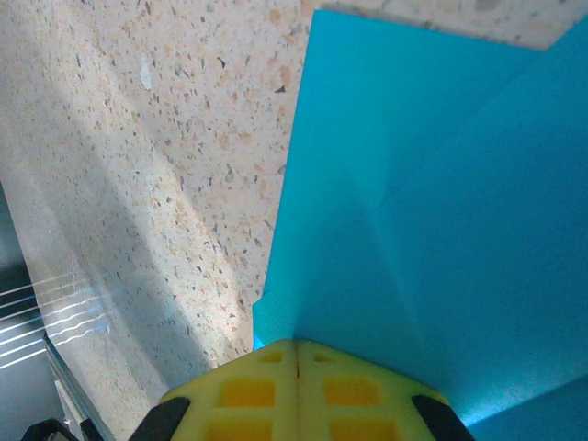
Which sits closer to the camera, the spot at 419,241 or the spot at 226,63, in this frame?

spot at 419,241

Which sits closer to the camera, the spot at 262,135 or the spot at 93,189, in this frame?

spot at 262,135

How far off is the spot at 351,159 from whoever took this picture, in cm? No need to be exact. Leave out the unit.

7

